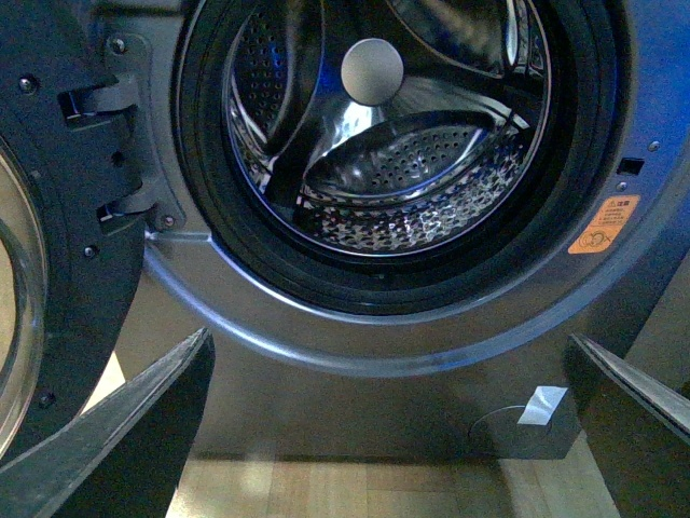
Q1. distance the floor at pixel (356,491) and the open door at pixel (44,270)
A1. 19.7 inches.

Q2. Quick one: depth of the open door at pixel (44,270)?
A2. 11.3 inches.

Q3. Depth of the floor at pixel (356,491) from the viewer?
A3. 23.9 inches.

Q4. Please report how much more distance separates the camera from pixel (550,344) than from pixel (169,247).
A4. 2.7 inches.

Q5. Pixel (550,344) from pixel (264,364), distance?
A5. 13.1 inches.

Q6. Tell me whether pixel (678,191) is closer to the camera than pixel (336,355).
A6. Yep.

